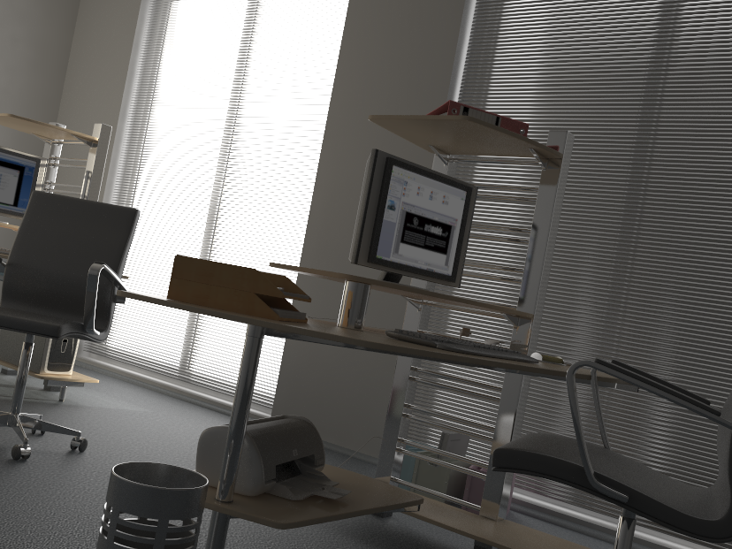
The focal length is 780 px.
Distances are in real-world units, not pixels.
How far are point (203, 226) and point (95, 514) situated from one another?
315 centimetres

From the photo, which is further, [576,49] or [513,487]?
[576,49]

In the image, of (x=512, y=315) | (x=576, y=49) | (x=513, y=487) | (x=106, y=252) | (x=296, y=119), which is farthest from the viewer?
(x=296, y=119)

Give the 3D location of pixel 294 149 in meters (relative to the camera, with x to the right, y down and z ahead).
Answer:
(-0.44, -0.78, 4.89)

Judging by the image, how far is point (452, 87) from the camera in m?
4.22

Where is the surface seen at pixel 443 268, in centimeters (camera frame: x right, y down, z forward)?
(27, -2, 276)

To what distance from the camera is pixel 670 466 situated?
3368 millimetres

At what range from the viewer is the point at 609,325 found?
3604 millimetres

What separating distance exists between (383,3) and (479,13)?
0.61 metres

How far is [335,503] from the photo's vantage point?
6.74 ft

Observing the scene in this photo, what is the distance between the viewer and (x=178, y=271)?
1.99 metres

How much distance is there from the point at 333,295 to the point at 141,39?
111 inches

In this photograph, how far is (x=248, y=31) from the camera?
5.38 metres

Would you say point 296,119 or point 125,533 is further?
point 296,119

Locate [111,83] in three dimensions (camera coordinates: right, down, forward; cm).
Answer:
(-193, -145, 593)

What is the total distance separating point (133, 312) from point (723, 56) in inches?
157

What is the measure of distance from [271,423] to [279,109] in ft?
10.5

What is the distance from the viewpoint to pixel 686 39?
3589 millimetres

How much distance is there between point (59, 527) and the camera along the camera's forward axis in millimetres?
2281

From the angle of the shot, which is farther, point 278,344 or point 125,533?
point 278,344

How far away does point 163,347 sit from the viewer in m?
5.28

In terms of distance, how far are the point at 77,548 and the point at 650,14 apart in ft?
10.8

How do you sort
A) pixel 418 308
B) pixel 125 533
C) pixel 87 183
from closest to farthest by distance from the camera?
pixel 125 533 → pixel 418 308 → pixel 87 183
